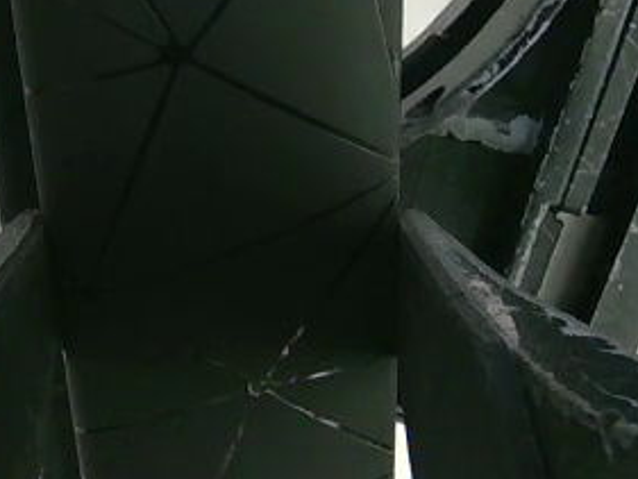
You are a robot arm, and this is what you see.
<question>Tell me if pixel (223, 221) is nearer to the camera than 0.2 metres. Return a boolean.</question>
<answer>true</answer>
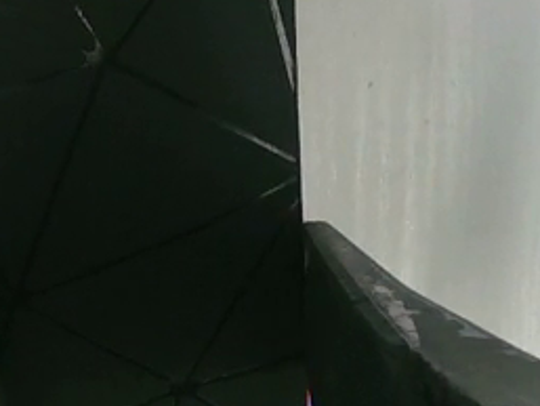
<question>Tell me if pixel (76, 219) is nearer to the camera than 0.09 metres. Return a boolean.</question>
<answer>false</answer>
